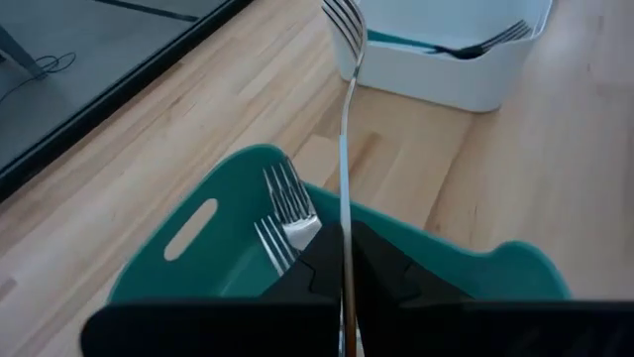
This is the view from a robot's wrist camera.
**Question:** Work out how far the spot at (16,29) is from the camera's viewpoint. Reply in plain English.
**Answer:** From the lens, the spot at (16,29) is about 2488 mm away.

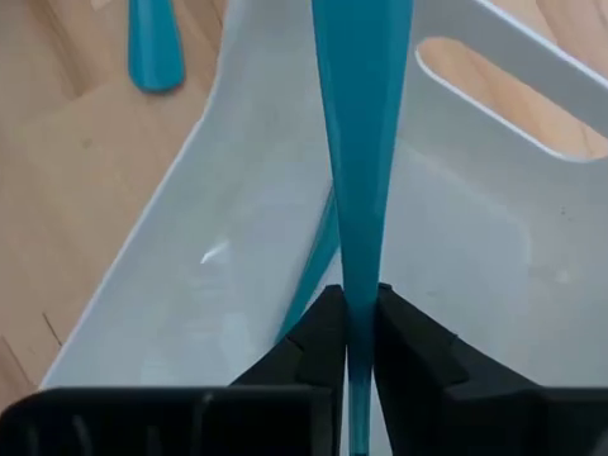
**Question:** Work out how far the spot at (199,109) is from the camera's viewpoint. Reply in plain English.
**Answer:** From the lens, the spot at (199,109) is about 160 mm away.

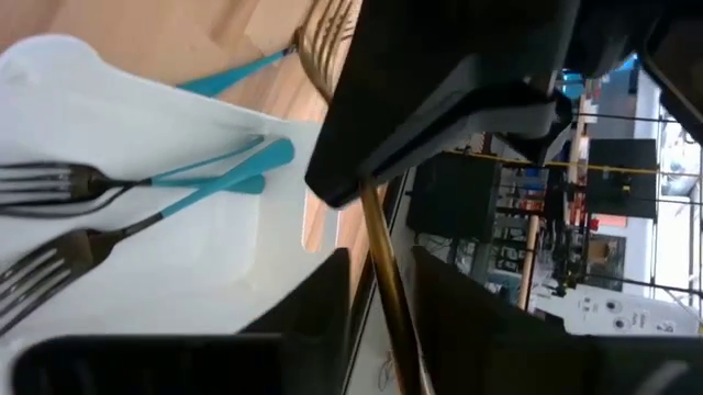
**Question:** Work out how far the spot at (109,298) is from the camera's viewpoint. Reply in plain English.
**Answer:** From the lens, the spot at (109,298) is about 212 mm away.

